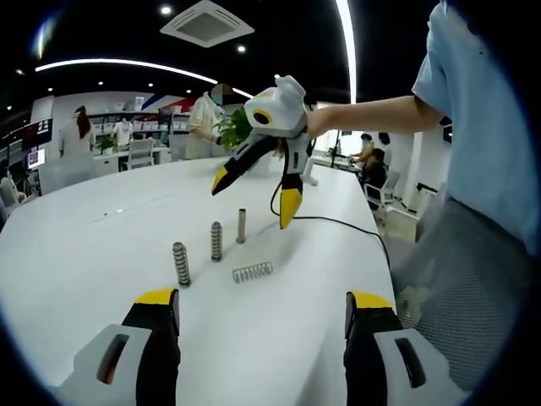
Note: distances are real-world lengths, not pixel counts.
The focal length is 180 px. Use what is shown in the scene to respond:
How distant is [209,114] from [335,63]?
3288 mm

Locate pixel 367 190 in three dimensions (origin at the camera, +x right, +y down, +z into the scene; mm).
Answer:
(1522, -292, 2372)

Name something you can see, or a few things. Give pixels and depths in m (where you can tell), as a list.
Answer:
- black cable (341, 222)
- loose spring (252, 272): 0.227 m

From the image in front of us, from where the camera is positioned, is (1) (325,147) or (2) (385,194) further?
(1) (325,147)

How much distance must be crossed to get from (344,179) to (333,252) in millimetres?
992

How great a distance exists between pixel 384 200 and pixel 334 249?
243.1 cm

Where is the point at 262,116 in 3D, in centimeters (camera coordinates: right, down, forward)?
(-0.5, -12.3, 21.2)

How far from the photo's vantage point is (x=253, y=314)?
0.543ft

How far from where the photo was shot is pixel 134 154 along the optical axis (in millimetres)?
2193

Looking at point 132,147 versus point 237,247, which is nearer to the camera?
point 237,247

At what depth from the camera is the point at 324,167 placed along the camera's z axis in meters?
1.681

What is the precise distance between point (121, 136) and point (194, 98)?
2949 mm

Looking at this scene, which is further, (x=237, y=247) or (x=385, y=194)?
(x=385, y=194)

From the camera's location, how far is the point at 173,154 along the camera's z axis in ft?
7.206

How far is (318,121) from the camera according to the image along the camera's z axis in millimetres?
248

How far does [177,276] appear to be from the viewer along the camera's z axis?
181 mm

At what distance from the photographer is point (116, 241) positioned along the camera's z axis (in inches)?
9.02

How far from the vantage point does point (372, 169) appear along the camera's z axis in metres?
2.369
